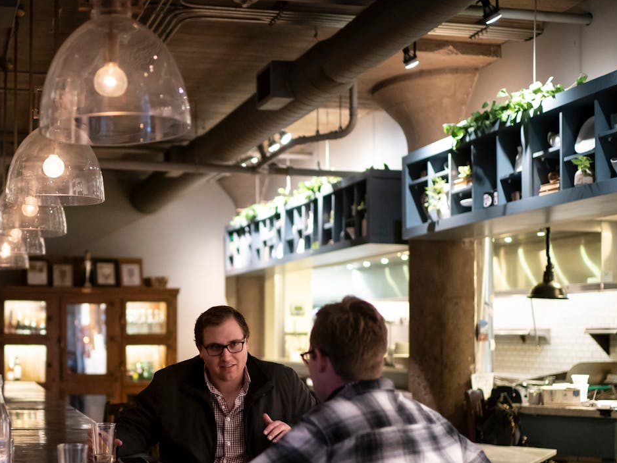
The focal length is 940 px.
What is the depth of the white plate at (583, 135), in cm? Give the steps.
Opposite edges: (588, 117), (588, 152)
Actual span ≈ 20.2 cm
Span in the image = 152 - 117 = 35 px
Distance = focal length · actual span / span in the image = 940 · 20.2 / 35 = 542.5 cm
